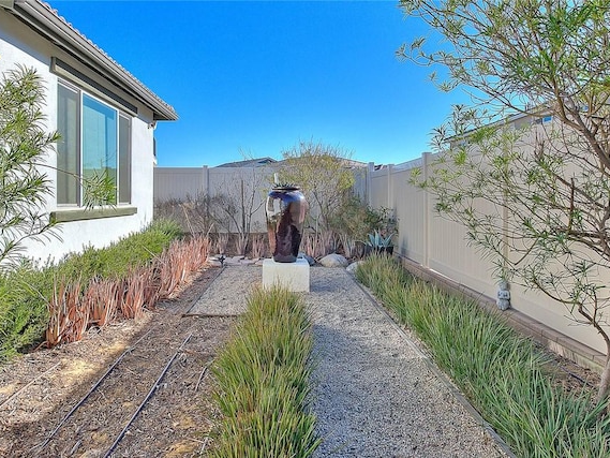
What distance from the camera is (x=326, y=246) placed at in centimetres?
1066

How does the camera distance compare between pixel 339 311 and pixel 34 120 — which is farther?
pixel 339 311

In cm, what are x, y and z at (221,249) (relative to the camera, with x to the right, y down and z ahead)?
(-192, 47, 1071)

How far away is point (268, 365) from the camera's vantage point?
2.98 meters

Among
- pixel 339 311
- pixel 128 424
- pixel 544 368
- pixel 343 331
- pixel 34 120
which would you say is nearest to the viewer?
pixel 34 120

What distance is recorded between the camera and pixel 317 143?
12.0 m

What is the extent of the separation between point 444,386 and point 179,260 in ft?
15.9

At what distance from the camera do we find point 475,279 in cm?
587

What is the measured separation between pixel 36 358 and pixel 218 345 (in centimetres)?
148

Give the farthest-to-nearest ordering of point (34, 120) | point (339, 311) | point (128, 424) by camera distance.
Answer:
point (339, 311), point (128, 424), point (34, 120)

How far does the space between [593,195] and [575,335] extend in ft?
4.97

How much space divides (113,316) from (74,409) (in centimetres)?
209

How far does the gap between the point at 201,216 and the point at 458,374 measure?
9.91 meters

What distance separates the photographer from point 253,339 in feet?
10.9

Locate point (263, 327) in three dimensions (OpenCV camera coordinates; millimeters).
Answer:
(-323, 760, 3608)

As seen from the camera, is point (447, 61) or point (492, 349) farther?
point (492, 349)

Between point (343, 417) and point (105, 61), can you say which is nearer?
point (343, 417)

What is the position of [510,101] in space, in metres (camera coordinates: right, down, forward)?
(1.24, -0.77, 2.85)

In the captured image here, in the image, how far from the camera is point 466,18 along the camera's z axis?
2.67m

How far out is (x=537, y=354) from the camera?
11.5 ft

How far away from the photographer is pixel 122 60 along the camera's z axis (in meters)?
10.2

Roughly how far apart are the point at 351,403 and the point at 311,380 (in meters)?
0.45

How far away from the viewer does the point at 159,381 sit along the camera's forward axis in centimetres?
342
